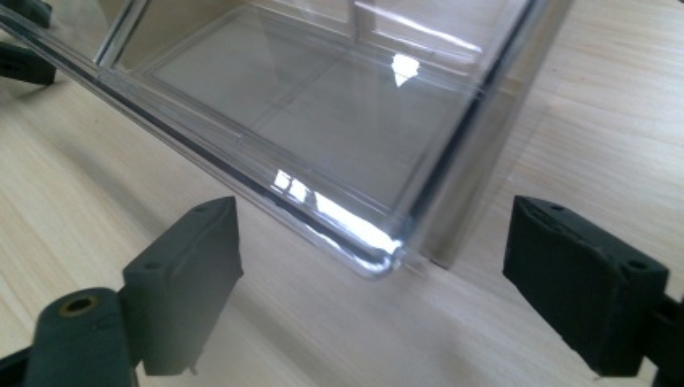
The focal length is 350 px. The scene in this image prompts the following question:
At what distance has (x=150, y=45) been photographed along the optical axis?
275mm

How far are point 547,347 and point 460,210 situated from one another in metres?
0.063

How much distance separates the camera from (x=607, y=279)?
0.066 m

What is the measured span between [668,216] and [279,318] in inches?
7.25

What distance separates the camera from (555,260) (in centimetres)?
7.8

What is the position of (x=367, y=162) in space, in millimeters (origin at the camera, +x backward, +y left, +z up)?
(-196, -14, 17)

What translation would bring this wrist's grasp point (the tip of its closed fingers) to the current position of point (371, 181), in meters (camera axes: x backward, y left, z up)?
(-0.076, -0.007, 0.013)

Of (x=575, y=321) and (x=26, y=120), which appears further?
(x=26, y=120)

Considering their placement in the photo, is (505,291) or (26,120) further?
(26,120)

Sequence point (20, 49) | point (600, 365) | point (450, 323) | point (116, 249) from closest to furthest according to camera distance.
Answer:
point (600, 365), point (450, 323), point (116, 249), point (20, 49)

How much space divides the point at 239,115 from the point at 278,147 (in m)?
0.042

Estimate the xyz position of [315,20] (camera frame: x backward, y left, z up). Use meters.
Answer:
(-0.284, 0.021, 0.141)

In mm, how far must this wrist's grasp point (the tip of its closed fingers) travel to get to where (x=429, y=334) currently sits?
65

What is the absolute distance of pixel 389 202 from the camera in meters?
0.180

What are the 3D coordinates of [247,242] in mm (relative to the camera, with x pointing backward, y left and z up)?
(-175, 47, -25)

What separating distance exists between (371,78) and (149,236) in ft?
0.545

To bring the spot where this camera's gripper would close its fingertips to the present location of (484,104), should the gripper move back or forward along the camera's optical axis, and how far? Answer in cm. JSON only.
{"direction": "back", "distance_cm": 3.7}

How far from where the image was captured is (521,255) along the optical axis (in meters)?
0.089

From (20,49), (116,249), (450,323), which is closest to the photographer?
(450,323)

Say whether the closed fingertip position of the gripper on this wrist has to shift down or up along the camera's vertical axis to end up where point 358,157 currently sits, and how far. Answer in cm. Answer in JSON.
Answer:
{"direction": "up", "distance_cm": 2.7}

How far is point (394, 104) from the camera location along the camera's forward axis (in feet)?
0.723

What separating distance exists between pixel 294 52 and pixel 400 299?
0.196 meters

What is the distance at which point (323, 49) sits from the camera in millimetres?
261

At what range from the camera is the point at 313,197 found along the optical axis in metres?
0.186

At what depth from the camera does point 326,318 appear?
15.0cm

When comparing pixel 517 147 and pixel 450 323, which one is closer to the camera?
pixel 450 323
